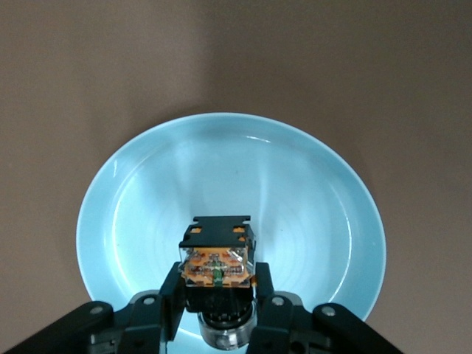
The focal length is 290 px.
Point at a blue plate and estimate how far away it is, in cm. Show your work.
Location: (212, 164)
Opposite edges: (81, 208), (380, 219)
Size in the image = √((380 − 81)² + (219 − 208)²) = 299 px
True size ≈ 17.1 cm
Distance from the camera = focal length × true size ÷ size in the image = 290 × 17.1 ÷ 299 = 16.6 cm
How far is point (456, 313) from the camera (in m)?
0.195
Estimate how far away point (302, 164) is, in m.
0.160
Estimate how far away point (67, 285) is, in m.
0.209
